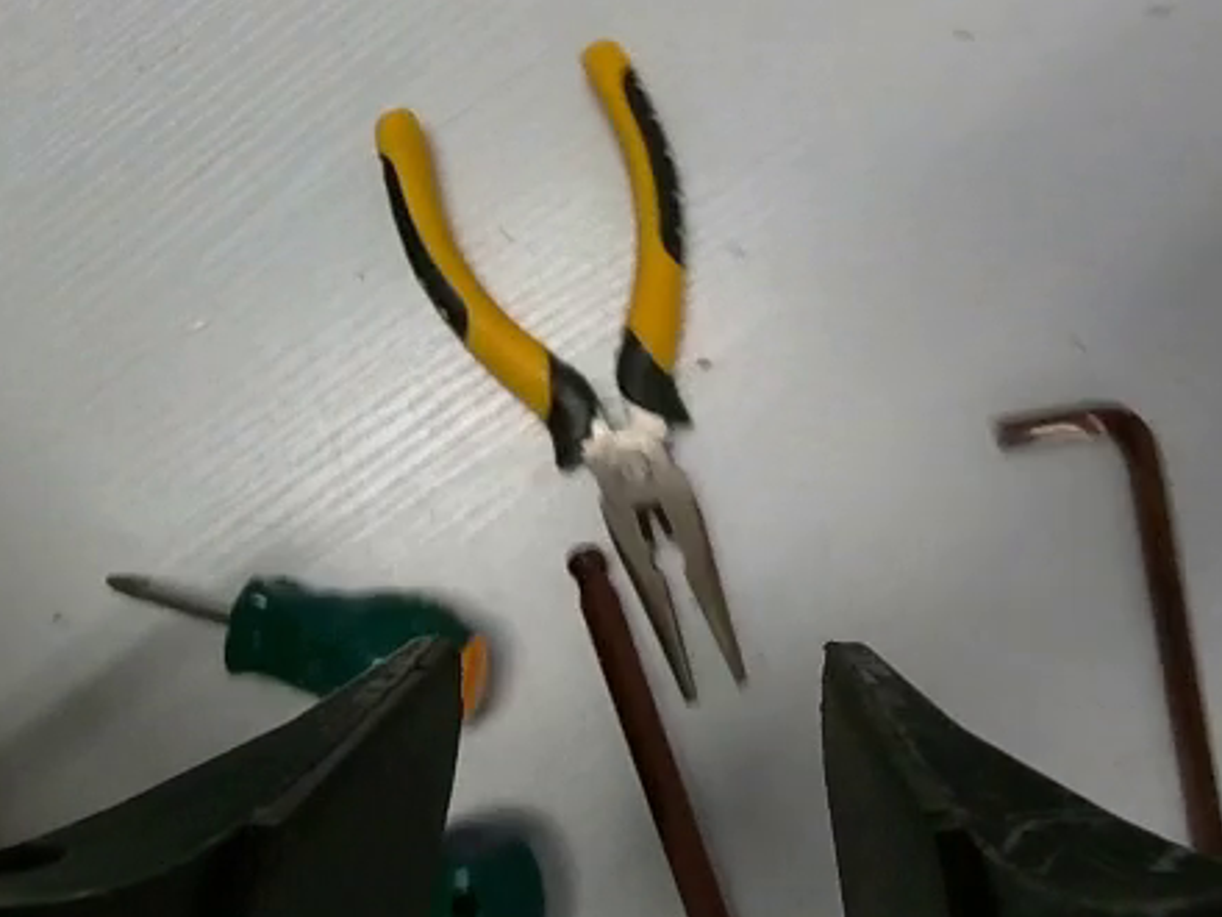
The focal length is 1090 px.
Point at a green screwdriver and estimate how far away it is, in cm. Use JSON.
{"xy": [312, 640], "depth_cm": 25.7}
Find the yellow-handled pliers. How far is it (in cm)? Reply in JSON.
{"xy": [645, 490], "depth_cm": 27.5}
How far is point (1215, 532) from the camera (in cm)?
28.8
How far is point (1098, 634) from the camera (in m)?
0.29
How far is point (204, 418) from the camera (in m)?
0.28
